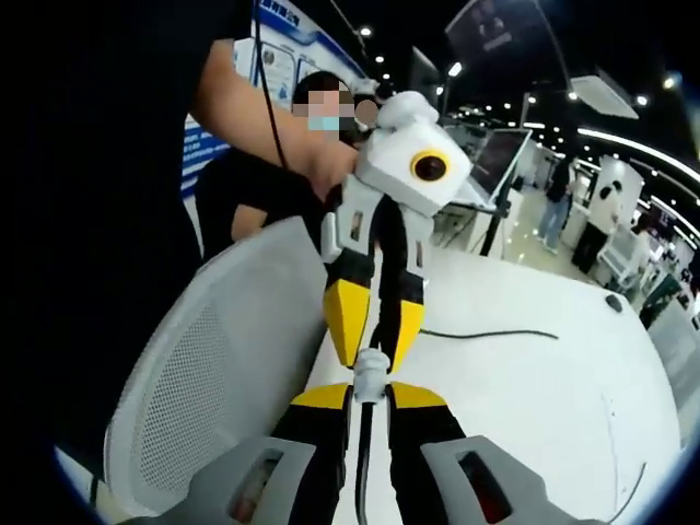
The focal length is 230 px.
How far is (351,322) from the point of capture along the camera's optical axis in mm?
126

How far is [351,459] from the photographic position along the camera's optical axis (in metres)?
0.199

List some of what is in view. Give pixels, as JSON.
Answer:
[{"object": "black cable", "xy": [362, 469]}]

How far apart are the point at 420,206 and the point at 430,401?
144 millimetres

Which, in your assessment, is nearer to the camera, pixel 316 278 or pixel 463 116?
pixel 316 278

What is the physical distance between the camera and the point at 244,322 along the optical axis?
0.260 meters

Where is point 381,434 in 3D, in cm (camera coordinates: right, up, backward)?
(2.6, -19.7, -22.8)

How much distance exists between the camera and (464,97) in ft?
11.414

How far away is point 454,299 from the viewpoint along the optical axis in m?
0.447

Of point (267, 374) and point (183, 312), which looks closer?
point (183, 312)

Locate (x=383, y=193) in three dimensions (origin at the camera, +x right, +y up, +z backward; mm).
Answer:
(18, 61, -173)

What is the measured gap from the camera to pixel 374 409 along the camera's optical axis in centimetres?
25.8

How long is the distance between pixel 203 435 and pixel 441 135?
344 mm

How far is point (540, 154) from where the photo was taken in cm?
368.9

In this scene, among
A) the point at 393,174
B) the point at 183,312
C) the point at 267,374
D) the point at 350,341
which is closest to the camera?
the point at 350,341

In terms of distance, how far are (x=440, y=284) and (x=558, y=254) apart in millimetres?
3284

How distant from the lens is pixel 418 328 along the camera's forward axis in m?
0.147

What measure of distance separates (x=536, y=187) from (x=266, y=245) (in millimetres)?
5964
